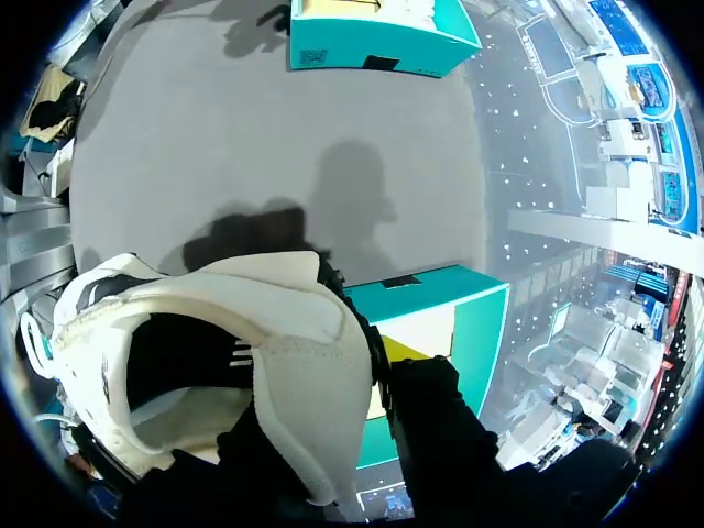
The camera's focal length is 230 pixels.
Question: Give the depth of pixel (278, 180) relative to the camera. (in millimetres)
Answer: Close to 342mm.

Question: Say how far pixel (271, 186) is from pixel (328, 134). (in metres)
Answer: I get 0.125m.

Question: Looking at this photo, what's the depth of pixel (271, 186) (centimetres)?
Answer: Looks like 34.0cm.

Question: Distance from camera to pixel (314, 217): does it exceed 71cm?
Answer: No

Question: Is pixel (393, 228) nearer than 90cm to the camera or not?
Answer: Yes

